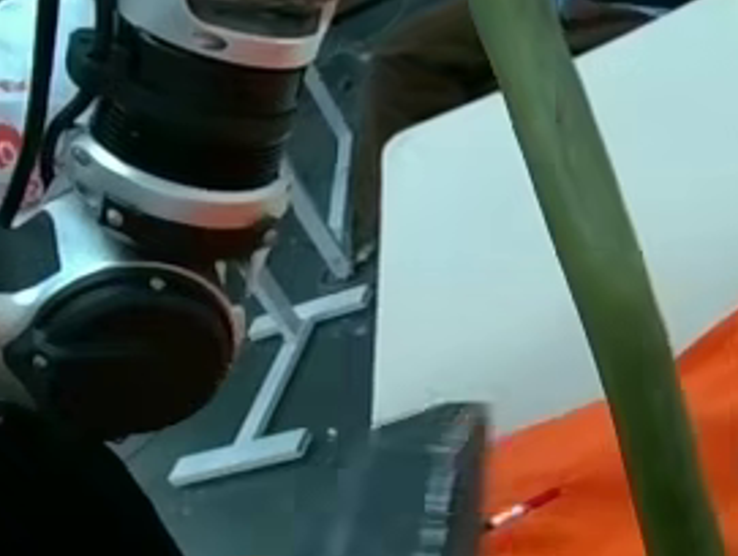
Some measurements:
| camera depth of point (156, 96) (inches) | 13.2 |
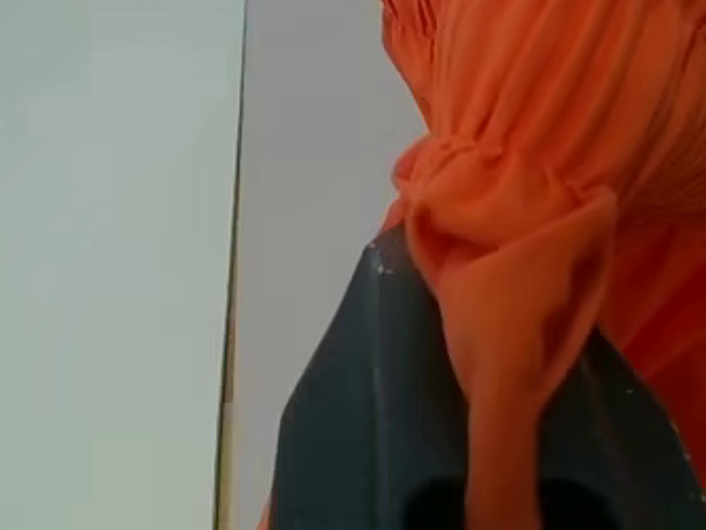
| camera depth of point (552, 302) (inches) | 2.5 |
